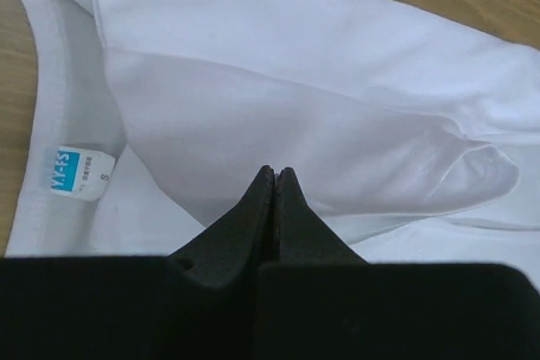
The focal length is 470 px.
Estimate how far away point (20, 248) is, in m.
0.220
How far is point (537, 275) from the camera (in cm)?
36.1
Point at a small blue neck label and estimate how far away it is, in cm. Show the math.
Position in the image: (68, 159)
Opposite edges: (61, 191), (69, 151)
Apparent size = √((69 - 61)² + (191 - 151)²) = 41 px
True size ≈ 2.0 cm
Distance = focal length · true size / apparent size = 470 · 2.0 / 41 = 22.9 cm
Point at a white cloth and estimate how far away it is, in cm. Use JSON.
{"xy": [202, 61], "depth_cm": 23.7}
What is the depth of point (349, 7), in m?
0.270
